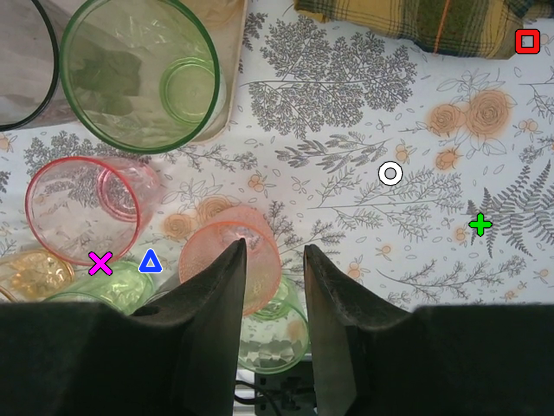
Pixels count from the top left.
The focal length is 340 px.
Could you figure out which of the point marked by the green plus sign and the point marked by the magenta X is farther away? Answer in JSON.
{"value": "point marked by the green plus sign"}
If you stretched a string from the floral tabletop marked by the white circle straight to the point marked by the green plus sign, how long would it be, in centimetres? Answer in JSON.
{"value_cm": 11.2}
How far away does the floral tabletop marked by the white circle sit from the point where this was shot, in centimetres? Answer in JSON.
{"value_cm": 33.6}
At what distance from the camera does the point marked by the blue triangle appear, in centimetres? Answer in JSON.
{"value_cm": 35.5}
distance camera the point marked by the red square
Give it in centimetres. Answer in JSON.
{"value_cm": 30.9}
